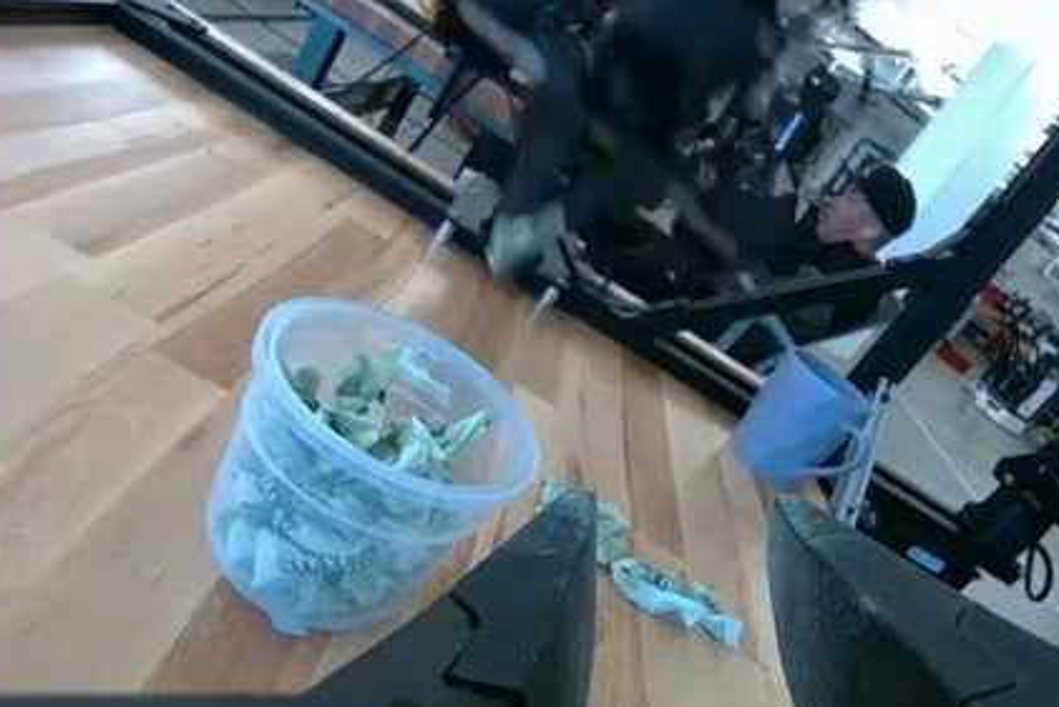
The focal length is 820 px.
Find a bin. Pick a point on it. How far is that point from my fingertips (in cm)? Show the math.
Where the fingertips would meet: at (694, 541), depth ≈ 11.0 cm
Bin: at (363, 491), depth ≈ 24.8 cm
Forward = object depth − fingertip depth = 24.8 − 11.0 = 13.8 cm
Right of the fingertips ≈ -8.8 cm
Down from the fingertips ≈ 0.9 cm
Straight-line distance = √(forward² + right² + down²) = √(13.8² + (-8.8)² + 0.9²) = 16.4 cm
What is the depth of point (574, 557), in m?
0.09
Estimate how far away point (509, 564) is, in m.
0.09
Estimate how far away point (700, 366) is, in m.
0.81
